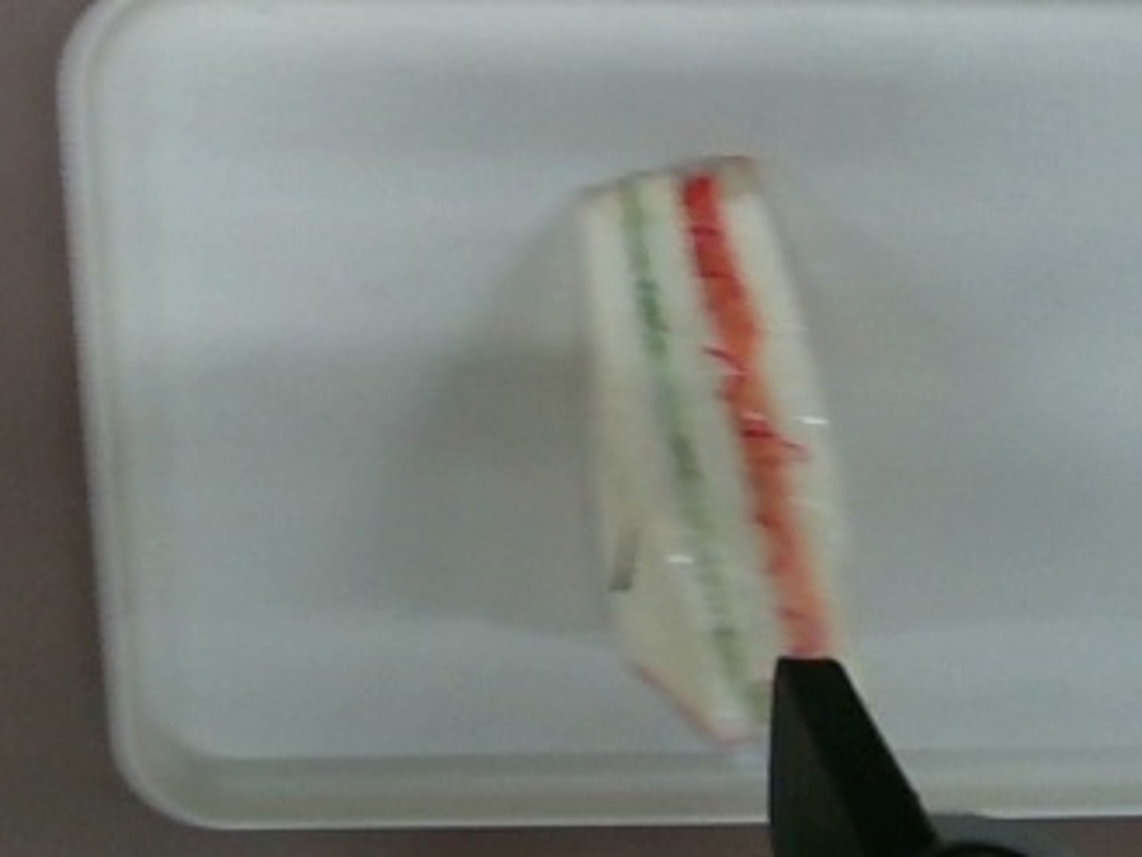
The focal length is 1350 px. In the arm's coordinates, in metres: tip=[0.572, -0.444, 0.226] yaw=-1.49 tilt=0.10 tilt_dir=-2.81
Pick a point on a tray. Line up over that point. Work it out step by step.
Tray: at (272, 435)
Going straight down, the gripper lands at: (417, 224)
Error right in the picture ~ -0.044 m
Error up in the picture ~ -0.064 m
Picture right, in the arm's axes = (cos(yaw), sin(yaw)) = (cos(-1.49), sin(-1.49)) = (0.081, -0.997)
Picture up, in the arm's axes = (-sin(yaw), cos(yaw)) = (0.997, 0.081)
Move = error right * picture right + error up * picture up = -0.044 * (0.081, -0.997) + (-0.064) * (0.997, 0.081) = (-0.067, 0.039) m
New position = tip + move = (0.572, -0.444) + (-0.067, 0.039) = (0.505, -0.405) m
Distance to move = sqrt((-0.067)**2 + 0.039**2) = 0.078 m
Already lined up (within 0.02 m)? 0.078 >= 0.02, so no
